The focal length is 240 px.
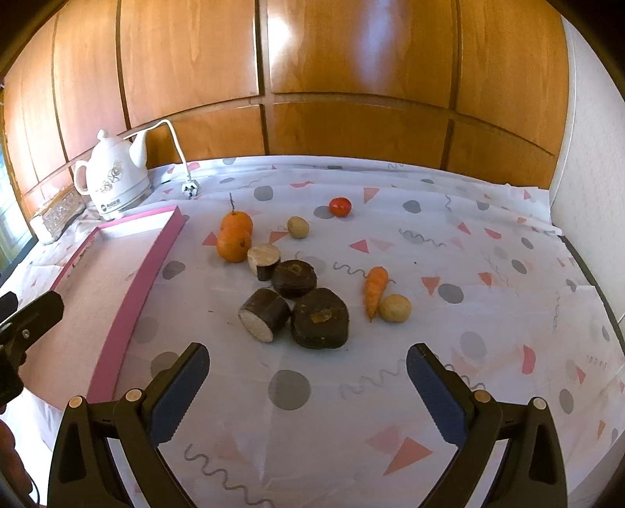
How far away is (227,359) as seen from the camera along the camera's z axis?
0.172m

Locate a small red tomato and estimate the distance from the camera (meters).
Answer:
[340, 206], 0.321 meters

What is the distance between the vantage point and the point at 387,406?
14.3cm

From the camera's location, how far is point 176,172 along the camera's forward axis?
1.506ft

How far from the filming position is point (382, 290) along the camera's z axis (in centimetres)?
21.6

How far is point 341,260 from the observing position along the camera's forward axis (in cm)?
26.3

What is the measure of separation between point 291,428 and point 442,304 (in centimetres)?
17.8

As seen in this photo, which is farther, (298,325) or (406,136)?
(406,136)

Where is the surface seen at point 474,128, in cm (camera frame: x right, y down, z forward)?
(36.2, -31.0, 35.8)

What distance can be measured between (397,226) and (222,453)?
0.324 metres

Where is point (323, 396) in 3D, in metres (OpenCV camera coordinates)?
(0.011, 0.087, 0.152)

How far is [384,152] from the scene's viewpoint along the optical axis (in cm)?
44.2

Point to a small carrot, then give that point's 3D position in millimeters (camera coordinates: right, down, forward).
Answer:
(375, 291), at (62, 18, 213)

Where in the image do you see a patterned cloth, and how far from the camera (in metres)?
[469, 274], 0.241 metres

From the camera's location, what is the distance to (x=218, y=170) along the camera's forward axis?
45.9 cm

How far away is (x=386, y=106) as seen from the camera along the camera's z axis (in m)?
0.374

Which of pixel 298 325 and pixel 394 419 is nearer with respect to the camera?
pixel 394 419

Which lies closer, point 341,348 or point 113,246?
point 341,348

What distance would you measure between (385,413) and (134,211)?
18.87 inches

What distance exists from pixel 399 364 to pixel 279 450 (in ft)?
0.359
